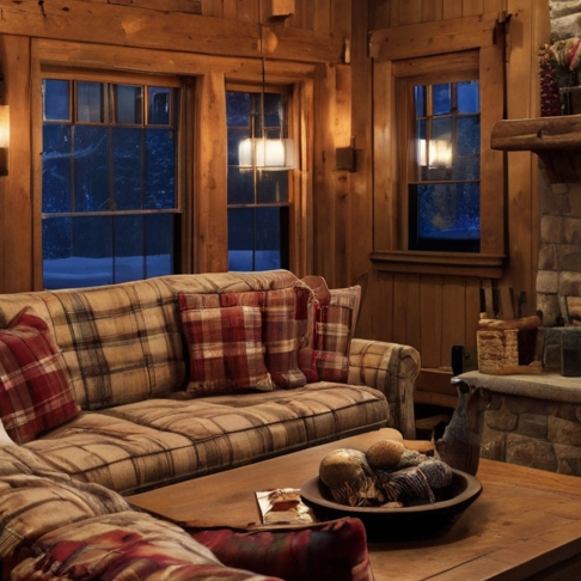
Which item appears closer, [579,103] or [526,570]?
[526,570]

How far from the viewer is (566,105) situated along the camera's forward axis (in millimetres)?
5076

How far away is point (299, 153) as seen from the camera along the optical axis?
6619 mm

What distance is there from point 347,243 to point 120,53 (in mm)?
1905

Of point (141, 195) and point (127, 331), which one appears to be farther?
point (141, 195)

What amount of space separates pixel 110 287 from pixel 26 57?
1544 mm

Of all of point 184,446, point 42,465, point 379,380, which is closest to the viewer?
point 42,465

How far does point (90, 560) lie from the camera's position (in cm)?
143

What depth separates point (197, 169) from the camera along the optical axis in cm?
608

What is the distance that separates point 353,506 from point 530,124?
9.58 ft

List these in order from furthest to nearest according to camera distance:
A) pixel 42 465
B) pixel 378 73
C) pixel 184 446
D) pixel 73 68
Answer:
pixel 378 73 > pixel 73 68 > pixel 184 446 > pixel 42 465

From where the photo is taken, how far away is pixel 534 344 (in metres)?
5.41

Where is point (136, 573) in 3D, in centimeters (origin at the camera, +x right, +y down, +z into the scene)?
(-18, 34, 138)

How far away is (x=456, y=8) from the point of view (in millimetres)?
6187

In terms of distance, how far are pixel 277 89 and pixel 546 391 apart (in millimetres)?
2679

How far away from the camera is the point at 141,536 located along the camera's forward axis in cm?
151

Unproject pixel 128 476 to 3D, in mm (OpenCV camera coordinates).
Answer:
(-506, 583, 3558)

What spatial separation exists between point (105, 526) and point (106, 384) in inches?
107

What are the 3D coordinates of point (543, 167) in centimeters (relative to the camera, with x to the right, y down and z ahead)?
(125, -60, 525)

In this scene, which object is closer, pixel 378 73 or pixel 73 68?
pixel 73 68

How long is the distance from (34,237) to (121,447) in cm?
211

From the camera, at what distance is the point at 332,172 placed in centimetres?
668

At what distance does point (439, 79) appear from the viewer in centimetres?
639
